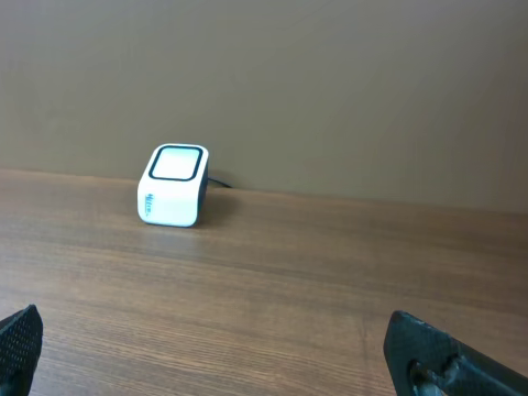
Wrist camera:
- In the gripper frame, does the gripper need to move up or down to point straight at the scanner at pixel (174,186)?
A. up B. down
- B.
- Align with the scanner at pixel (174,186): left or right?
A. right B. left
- B.
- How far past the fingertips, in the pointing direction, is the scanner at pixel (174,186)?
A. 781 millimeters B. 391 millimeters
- B.
